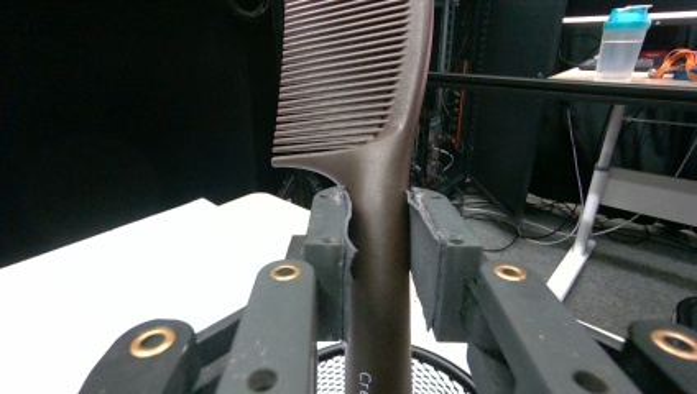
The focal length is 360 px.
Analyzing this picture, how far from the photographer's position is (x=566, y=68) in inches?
52.65

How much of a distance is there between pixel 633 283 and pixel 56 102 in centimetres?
185.4

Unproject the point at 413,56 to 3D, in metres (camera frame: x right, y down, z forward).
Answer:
(0.016, -0.035, 0.089)

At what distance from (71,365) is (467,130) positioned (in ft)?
5.895

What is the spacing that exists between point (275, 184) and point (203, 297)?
4.272 feet

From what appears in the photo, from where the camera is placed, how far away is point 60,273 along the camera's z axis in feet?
1.158

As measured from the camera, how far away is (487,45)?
60.58 inches

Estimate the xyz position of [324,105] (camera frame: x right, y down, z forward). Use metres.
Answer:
(-0.006, -0.025, 0.097)

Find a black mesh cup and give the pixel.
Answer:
[447,378]

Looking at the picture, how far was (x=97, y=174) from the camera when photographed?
39.23 inches

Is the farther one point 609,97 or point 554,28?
point 554,28

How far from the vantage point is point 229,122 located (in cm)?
132.3

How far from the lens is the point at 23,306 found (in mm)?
312

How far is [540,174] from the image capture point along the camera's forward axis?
1.652 metres

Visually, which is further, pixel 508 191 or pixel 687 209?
pixel 508 191

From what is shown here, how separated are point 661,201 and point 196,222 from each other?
1.423 m

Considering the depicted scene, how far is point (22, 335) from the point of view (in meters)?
0.281

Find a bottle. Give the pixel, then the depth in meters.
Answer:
[625, 40], 0.817 meters

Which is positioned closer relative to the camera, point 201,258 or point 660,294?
point 201,258

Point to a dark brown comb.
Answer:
[362,99]
